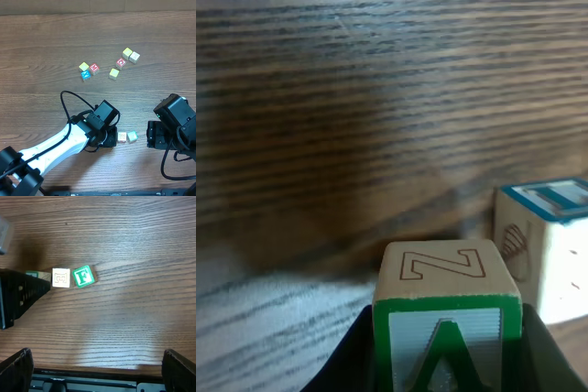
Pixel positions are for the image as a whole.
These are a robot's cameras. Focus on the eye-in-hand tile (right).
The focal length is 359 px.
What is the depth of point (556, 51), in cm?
10.3
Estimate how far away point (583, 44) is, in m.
0.105
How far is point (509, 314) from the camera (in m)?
0.073
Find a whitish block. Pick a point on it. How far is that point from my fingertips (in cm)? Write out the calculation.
Where the fingertips would meet: at (438, 326), depth ≈ 9.5 cm
Whitish block: at (567, 252), depth ≈ 9.1 cm
Forward = object depth − fingertip depth = 9.1 − 9.5 = -0.4 cm
Right of the fingertips ≈ 3.3 cm
Down from the fingertips ≈ -2.0 cm
Distance = √(forward² + right² + down²) = √((-0.4)² + 3.3² + (-2.0)²) = 3.9 cm
